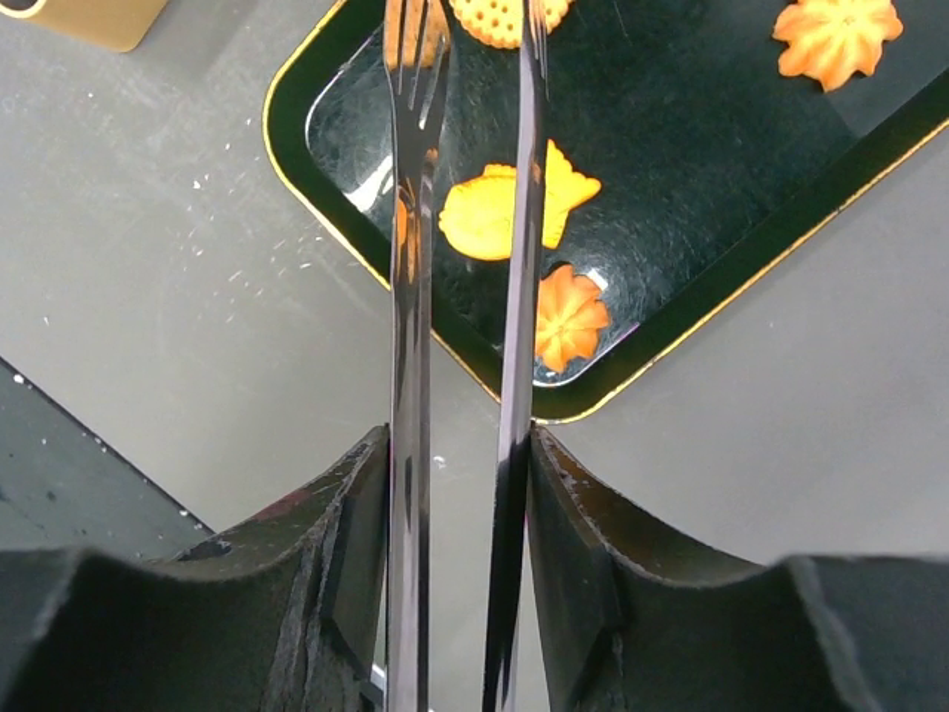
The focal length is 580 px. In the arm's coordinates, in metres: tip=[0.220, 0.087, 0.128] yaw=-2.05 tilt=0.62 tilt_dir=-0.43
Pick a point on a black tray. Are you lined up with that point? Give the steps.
Black tray: at (722, 159)
Spot straight below the gripper: (471, 347)
Offset right in the picture ≈ 0.100 m
Offset up in the picture ≈ 0.078 m
Picture right, in the arm's axes = (cos(yaw), sin(yaw)) = (cos(-2.05), sin(-2.05)) = (-0.461, -0.887)
Picture up, in the arm's axes = (-sin(yaw), cos(yaw)) = (0.887, -0.461)
Move = offset right * picture right + offset up * picture up = 0.100 * (-0.461, -0.887) + 0.078 * (0.887, -0.461) = (0.023, -0.125) m
New position = tip + move = (0.220, 0.087) + (0.023, -0.125) = (0.243, -0.038) m
Distance to move = sqrt(0.023^2 + (-0.125)^2) = 0.127 m
Lined up (within 0.02 m)? 0.127 >= 0.02, so no
